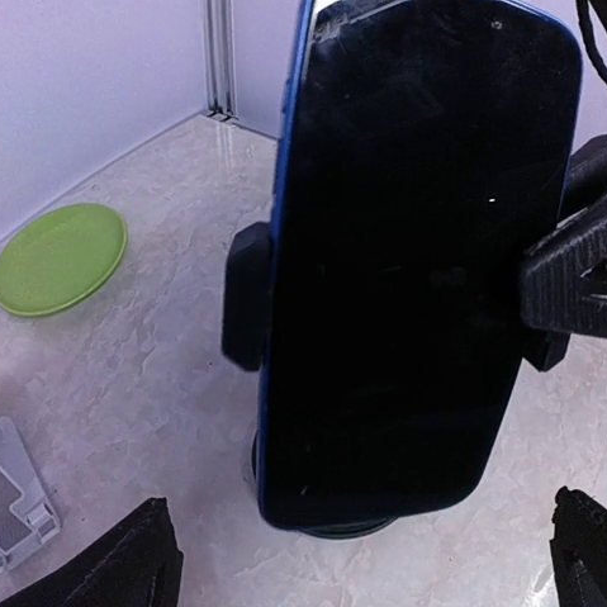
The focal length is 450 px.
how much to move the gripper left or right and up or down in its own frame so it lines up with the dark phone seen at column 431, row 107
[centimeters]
right 1.3 cm and up 8.6 cm

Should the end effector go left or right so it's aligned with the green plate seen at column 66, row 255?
left

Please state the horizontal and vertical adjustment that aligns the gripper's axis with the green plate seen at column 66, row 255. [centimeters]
left 28.6 cm and down 3.4 cm

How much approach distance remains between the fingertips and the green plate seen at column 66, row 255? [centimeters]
29.5 cm

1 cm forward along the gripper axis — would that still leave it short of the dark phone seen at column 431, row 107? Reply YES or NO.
YES

